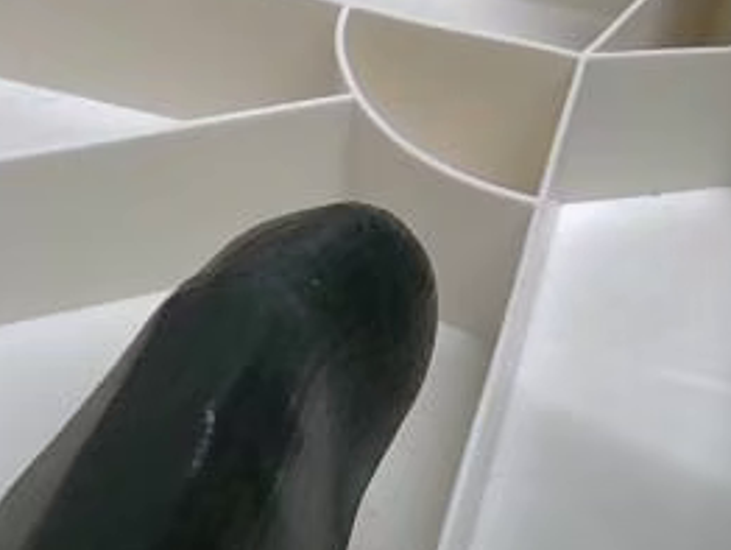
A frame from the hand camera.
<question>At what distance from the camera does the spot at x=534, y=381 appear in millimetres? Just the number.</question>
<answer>158</answer>
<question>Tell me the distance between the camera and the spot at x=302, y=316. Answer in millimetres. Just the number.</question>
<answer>79</answer>
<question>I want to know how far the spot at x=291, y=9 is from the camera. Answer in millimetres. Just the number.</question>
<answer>178</answer>
